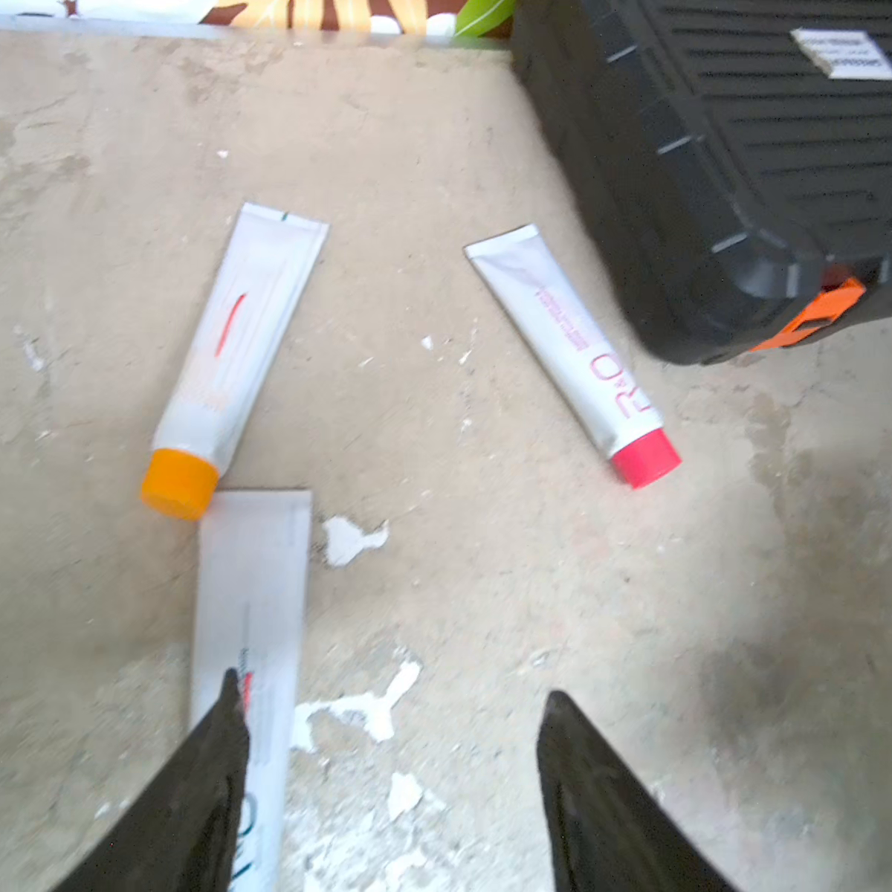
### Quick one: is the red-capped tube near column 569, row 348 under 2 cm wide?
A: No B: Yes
A

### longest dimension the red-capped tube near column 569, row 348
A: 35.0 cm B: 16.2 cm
B

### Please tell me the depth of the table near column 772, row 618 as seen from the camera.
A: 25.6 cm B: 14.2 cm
A

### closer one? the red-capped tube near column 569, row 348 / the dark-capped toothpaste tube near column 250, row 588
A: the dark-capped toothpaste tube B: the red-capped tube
A

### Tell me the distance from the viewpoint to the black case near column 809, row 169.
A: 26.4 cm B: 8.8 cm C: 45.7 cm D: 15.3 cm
A

